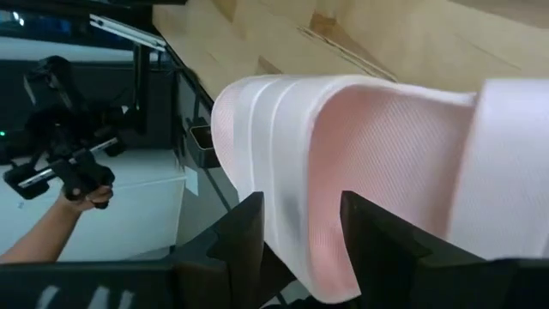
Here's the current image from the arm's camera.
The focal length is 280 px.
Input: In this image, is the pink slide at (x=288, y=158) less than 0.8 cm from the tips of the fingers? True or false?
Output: False
